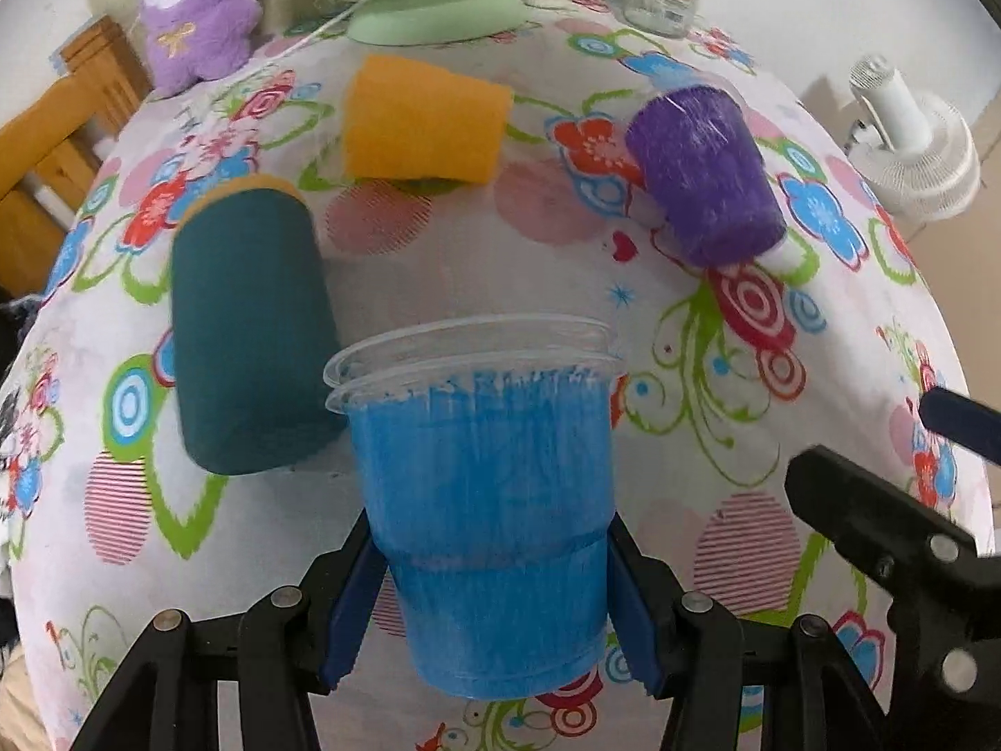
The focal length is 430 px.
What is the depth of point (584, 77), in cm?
23.9
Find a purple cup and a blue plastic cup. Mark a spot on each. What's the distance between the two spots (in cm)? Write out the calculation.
Purple cup: pixel (689, 139), depth ≈ 14.1 cm
Blue plastic cup: pixel (481, 420), depth ≈ 7.8 cm
Difference across the image ≈ 14.6 cm
Depth difference = 14.1 - 7.8 = 6.3 cm
Straight-line distance = sqrt(difference across the image^2 + depth difference^2) = sqrt(14.6^2 + 6.3^2) = 15.9 cm
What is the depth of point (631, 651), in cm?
7.7
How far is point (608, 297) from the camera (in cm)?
17.6
